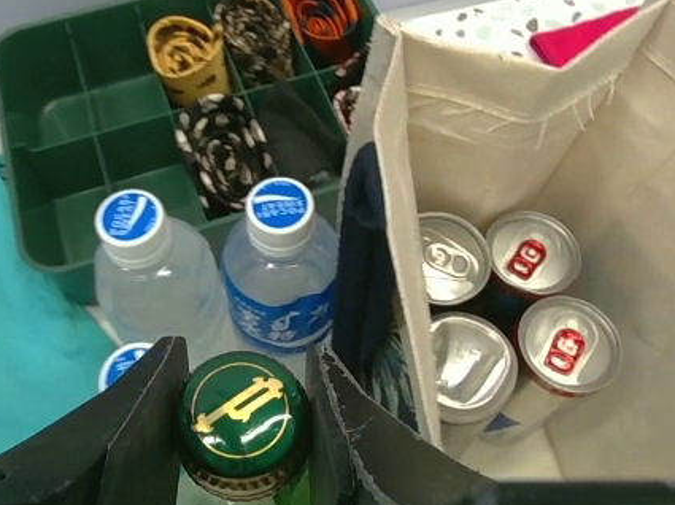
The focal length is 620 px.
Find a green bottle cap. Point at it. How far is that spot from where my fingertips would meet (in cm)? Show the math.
Where the fingertips would meet: at (245, 355), depth ≈ 14.8 cm
Green bottle cap: at (243, 415), depth ≈ 11.6 cm
Forward = object depth - fingertip depth = 11.6 - 14.8 = -3.2 cm
Right of the fingertips ≈ 0.1 cm
Down from the fingertips ≈ 0.6 cm
Straight-line distance = √(forward² + right² + down²) = √((-3.2)² + 0.1² + 0.6²) = 3.3 cm
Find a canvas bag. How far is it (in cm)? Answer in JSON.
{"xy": [607, 143], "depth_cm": 30.7}
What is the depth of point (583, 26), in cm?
58.0
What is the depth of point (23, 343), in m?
0.441
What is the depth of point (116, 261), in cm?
27.7
